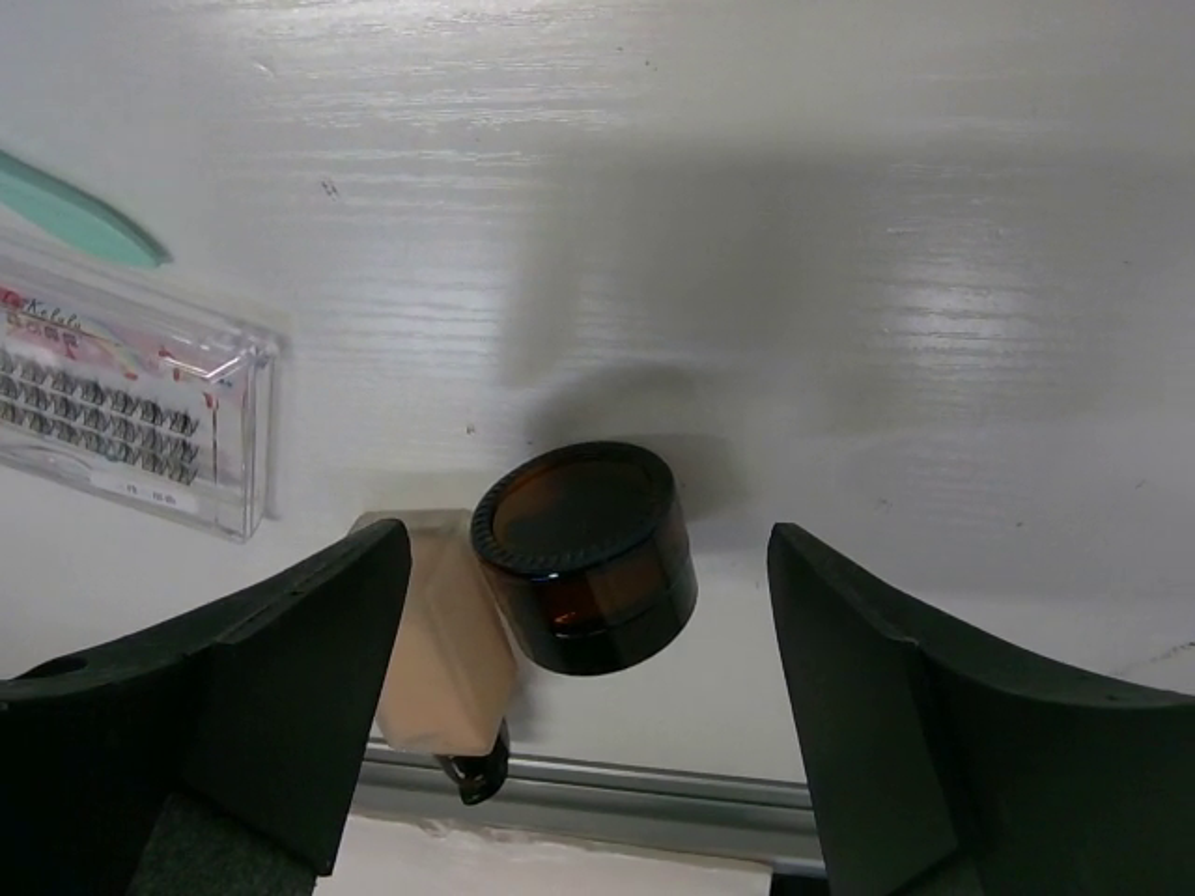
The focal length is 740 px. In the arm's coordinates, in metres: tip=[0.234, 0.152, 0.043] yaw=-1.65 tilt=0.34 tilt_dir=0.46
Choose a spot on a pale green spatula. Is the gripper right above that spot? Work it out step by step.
Pale green spatula: pixel (68, 213)
Spot straight below the gripper: (585, 536)
Error right in the picture ≈ -0.122 m
Error up in the picture ≈ 0.051 m
Picture right, in the arm's axes = (cos(yaw), sin(yaw)) = (cos(-1.65), sin(-1.65)) = (-0.079, -0.997)
Picture up, in the arm's axes = (-sin(yaw), cos(yaw)) = (0.997, -0.079)
Move = error right × picture right + error up × picture up = -0.122 × (-0.079, -0.997) + 0.051 × (0.997, -0.079) = (0.060, 0.118) m
Target = tip + move = (0.234, 0.152) + (0.060, 0.118) = (0.294, 0.270) m
Length of the move = √(0.060² + 0.118²) = 0.132 m
Lined up (within 0.02 m)? 0.132 ≥ 0.02, so no
